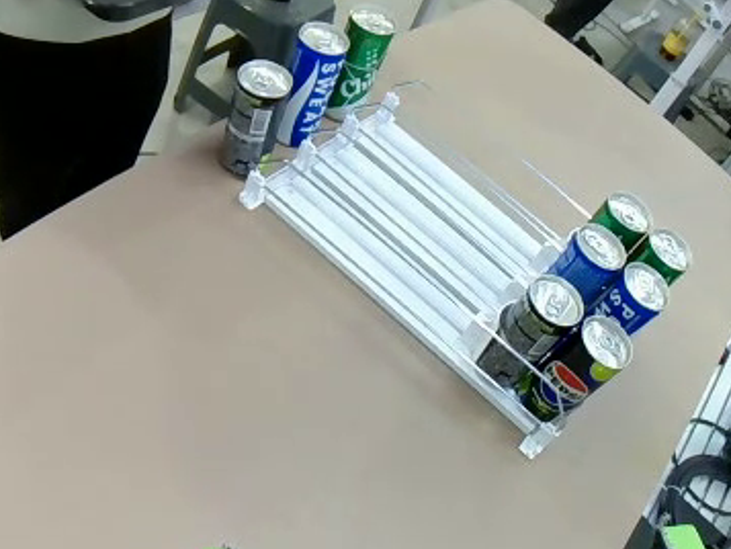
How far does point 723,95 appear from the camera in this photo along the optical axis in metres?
2.987

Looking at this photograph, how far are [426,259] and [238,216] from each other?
0.636 ft

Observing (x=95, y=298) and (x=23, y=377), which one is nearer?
(x=23, y=377)

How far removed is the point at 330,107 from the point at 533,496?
0.481m

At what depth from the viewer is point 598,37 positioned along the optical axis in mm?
3172

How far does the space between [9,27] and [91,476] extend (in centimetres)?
56.9

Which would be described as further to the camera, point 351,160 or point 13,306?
point 351,160

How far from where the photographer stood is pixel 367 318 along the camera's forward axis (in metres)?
0.691

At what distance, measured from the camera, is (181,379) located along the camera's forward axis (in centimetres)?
59.4

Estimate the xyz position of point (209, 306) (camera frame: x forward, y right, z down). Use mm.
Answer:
(644, -137, 27)

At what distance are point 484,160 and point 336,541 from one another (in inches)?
20.11

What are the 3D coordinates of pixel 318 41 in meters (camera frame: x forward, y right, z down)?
(0.711, -0.047, -0.230)

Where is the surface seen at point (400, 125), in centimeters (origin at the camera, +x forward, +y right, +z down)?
(87.7, 4.1, -17.8)

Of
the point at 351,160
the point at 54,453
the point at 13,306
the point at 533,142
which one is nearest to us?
the point at 54,453

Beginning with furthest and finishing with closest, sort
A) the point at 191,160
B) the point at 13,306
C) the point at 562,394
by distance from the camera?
the point at 191,160 > the point at 562,394 > the point at 13,306

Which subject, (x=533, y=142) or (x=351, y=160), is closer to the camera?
(x=351, y=160)

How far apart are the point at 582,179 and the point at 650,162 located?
0.540ft

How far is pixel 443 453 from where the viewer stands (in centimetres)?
63.2

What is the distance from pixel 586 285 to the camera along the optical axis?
648 millimetres

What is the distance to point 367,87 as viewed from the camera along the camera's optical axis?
0.820 m

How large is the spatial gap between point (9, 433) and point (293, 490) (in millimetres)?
230

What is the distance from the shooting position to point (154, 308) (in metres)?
0.624

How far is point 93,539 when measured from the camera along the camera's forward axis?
49.5 cm
